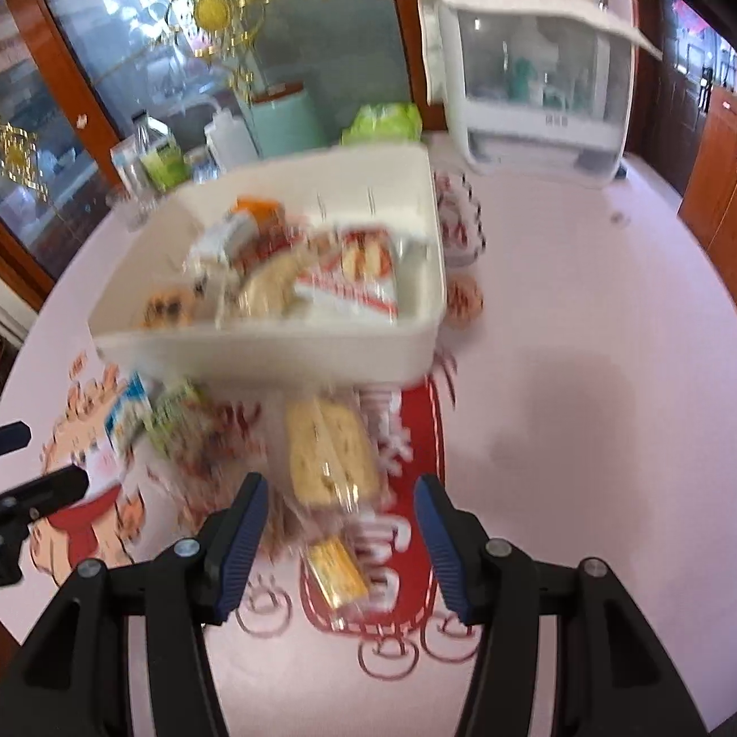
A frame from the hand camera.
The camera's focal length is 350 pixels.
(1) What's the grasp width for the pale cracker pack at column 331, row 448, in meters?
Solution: Approx. 0.056 meters
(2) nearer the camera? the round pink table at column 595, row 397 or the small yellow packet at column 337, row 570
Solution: The small yellow packet
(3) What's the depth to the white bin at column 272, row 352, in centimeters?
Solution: Approx. 22.9 centimeters
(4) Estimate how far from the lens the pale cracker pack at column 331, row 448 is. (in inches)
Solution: Approx. 8.7 inches
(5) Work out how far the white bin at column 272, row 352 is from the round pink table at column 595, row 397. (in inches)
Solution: Approx. 9.9 inches
